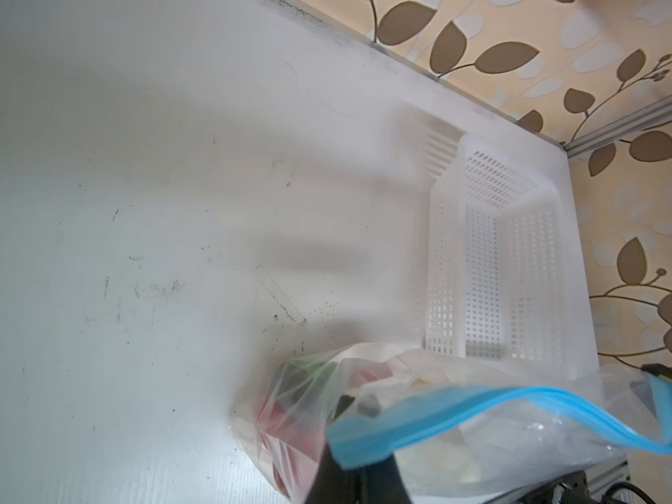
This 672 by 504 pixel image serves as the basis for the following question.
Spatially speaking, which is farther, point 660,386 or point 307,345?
point 307,345

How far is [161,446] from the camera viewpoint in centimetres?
28.0

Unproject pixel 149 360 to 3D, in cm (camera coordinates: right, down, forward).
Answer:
(-17.9, 9.9, 28.8)

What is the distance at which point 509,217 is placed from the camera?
1.756 feet

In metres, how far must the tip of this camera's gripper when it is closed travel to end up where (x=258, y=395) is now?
0.26

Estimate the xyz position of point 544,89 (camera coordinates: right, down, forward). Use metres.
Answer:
(0.471, -0.343, 0.592)

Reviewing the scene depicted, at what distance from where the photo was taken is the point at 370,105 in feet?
1.52

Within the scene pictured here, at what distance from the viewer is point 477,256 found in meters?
0.51

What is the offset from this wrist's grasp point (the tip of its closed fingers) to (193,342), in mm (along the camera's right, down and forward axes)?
(-153, 37, 211)

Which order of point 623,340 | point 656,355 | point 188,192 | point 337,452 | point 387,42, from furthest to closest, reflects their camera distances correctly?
point 623,340, point 656,355, point 387,42, point 188,192, point 337,452

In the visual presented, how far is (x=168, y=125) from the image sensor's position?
0.33 meters

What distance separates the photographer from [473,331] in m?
0.47

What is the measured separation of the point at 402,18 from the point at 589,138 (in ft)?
2.12

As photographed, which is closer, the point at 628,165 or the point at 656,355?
the point at 656,355

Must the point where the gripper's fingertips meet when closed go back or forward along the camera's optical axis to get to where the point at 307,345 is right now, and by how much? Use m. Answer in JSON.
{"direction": "forward", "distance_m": 0.258}

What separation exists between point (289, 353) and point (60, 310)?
0.21m

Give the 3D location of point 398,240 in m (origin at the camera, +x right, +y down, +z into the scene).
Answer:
(0.101, -0.018, 0.438)

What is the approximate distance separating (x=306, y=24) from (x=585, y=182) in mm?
839

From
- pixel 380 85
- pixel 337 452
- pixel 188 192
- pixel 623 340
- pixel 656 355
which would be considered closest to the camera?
pixel 337 452

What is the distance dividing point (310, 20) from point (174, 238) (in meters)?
0.37

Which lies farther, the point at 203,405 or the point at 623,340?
the point at 623,340

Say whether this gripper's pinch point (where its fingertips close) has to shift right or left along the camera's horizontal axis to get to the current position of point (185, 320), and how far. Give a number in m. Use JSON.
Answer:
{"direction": "left", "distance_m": 0.161}

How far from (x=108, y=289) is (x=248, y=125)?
22.8 cm

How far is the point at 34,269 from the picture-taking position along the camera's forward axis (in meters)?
0.27

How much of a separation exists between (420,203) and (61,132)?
1.468 feet

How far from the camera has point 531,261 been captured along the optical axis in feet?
1.61

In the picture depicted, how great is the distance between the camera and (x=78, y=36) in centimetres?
31.3
